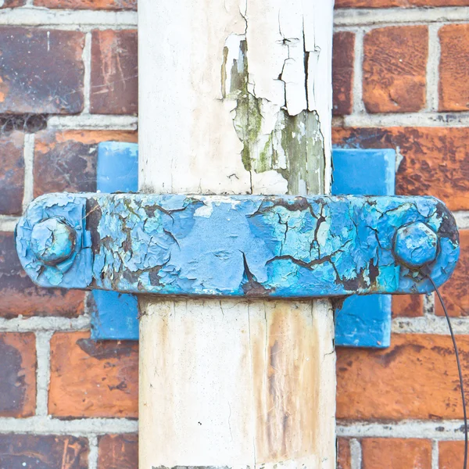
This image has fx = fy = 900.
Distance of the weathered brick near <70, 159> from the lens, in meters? Its depth is about 0.792 m.
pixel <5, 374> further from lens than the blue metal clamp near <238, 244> Yep
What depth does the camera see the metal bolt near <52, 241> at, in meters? Its depth is about 0.622 m.
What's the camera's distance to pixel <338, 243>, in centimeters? Its depth is about 60.4 cm.
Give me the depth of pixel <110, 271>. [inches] It's 24.6 in away.
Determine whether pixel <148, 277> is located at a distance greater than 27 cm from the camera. Yep
